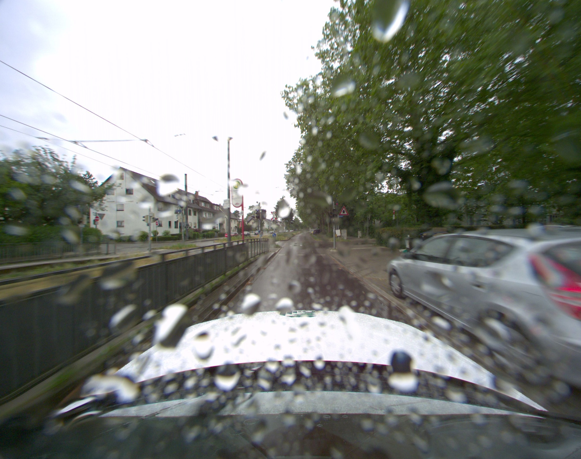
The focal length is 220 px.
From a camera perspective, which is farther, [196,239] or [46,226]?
[196,239]

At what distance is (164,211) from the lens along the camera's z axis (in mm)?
39506

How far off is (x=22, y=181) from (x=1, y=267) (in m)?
12.4

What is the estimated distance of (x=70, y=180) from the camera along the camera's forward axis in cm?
1743

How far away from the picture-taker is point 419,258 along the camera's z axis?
3987mm

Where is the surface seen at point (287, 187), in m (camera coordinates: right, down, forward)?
(-1.30, -7.17, 38.42)

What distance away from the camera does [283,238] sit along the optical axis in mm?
32675

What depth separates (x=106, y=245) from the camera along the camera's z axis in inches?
587

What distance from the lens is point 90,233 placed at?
20002 millimetres

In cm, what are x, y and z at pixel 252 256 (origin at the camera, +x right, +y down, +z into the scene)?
(-190, 123, 977)

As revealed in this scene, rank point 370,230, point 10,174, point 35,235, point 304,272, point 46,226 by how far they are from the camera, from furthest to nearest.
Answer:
point 370,230
point 46,226
point 35,235
point 10,174
point 304,272

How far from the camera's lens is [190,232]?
1522 inches

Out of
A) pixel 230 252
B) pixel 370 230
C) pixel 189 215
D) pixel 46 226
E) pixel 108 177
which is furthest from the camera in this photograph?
pixel 189 215

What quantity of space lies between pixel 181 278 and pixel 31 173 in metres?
25.8

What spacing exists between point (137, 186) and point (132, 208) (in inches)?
144

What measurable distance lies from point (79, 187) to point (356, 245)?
2430cm

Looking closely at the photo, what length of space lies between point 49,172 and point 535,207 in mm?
50729

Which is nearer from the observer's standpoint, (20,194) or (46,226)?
(20,194)

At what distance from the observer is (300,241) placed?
2969 cm

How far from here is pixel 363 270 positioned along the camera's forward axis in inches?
310

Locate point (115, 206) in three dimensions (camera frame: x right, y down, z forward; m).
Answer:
(-30.33, -3.64, 36.81)

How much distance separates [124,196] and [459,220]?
186ft

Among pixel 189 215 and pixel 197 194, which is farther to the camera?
pixel 197 194
